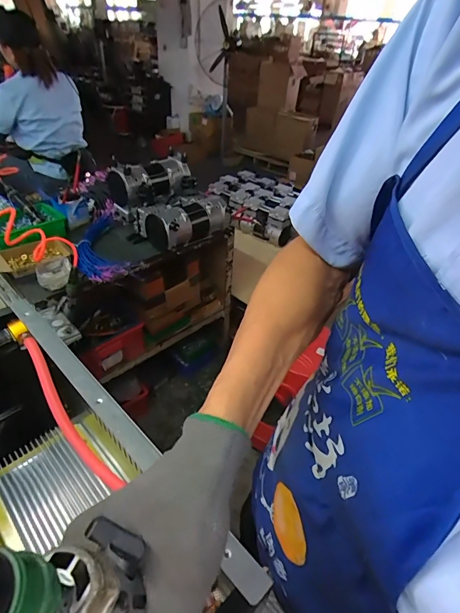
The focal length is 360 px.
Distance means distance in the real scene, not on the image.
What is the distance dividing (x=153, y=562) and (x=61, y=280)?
99.9 centimetres

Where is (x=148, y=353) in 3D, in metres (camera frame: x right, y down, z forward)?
(-0.323, 0.186, 1.422)

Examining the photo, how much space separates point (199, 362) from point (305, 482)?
1.51 metres

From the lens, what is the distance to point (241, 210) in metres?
2.24

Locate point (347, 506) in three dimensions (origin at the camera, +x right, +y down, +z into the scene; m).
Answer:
(0.088, 0.150, 0.270)

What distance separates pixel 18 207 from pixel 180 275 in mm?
617

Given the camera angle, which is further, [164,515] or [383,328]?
[383,328]

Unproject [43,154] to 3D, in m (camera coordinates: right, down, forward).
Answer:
(-1.022, -0.837, 1.978)

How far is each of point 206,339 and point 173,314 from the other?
0.44 metres

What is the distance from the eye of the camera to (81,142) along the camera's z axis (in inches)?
81.79

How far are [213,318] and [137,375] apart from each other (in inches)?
16.56

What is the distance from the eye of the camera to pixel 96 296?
3.780ft

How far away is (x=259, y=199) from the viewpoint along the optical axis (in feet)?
7.63

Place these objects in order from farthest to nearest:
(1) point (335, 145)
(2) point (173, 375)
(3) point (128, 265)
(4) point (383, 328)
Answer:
(2) point (173, 375) > (3) point (128, 265) > (1) point (335, 145) > (4) point (383, 328)

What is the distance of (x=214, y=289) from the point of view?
5.376 feet

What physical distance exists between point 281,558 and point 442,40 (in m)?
0.53

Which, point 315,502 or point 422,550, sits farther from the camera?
point 315,502

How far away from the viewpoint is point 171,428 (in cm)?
171.4

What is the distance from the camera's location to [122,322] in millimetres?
1396

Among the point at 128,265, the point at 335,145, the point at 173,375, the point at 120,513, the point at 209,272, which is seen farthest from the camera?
the point at 173,375

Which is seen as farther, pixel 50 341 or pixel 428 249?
pixel 50 341

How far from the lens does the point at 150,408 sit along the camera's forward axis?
1.66 m

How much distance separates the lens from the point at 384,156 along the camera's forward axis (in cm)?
27.6
